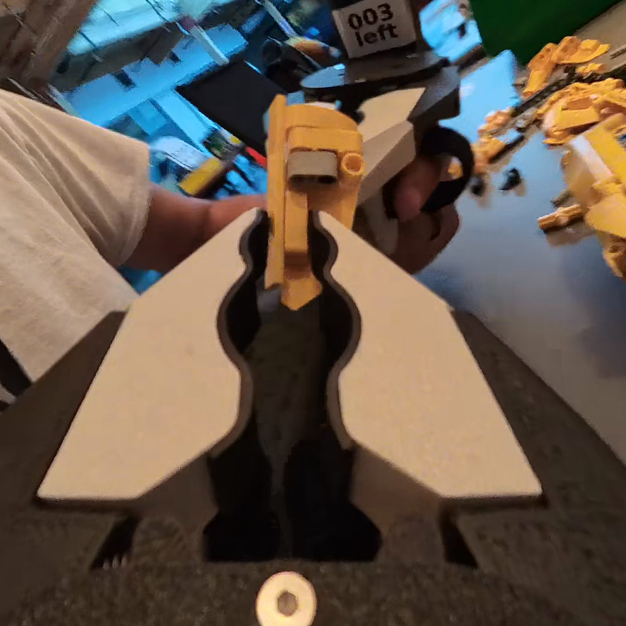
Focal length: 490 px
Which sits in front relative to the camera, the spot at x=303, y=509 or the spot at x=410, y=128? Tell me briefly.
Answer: The nearer one is the spot at x=410, y=128.
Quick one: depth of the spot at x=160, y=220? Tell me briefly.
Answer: Around 0.453 m.
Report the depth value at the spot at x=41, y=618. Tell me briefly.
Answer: Close to 0.051 m.
